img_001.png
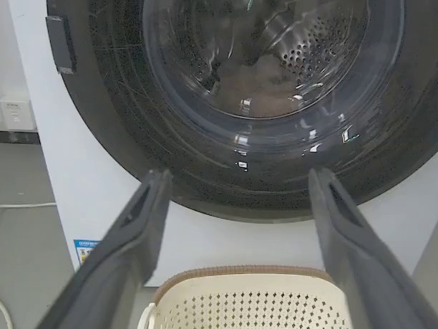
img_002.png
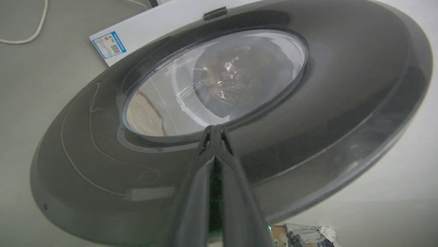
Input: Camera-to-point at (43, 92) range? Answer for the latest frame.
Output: 43.7cm.
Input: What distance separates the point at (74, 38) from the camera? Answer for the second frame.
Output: 51.9cm.
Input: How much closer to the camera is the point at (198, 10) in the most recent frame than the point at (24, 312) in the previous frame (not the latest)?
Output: 18.7cm.
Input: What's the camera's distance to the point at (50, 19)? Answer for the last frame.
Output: 45.5cm.
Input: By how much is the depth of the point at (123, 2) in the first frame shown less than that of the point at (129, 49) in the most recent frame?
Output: 16.5cm.
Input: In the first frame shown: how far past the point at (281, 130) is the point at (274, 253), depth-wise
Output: 8.4cm.
